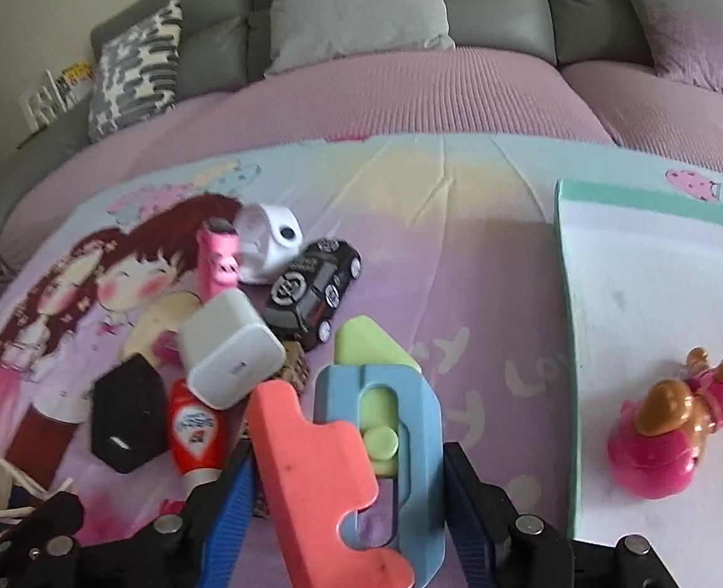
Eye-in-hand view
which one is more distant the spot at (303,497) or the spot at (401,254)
The spot at (401,254), by depth.
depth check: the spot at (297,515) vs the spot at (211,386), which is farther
The spot at (211,386), it's more distant.
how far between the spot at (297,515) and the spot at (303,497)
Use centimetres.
It comes to 0.5 cm.
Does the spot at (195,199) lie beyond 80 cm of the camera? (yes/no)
no
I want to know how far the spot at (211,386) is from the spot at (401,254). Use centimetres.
Approximately 12.9 cm.
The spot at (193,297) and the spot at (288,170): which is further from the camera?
The spot at (288,170), I'd say.
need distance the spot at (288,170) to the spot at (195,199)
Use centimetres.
Just about 9.6 cm.
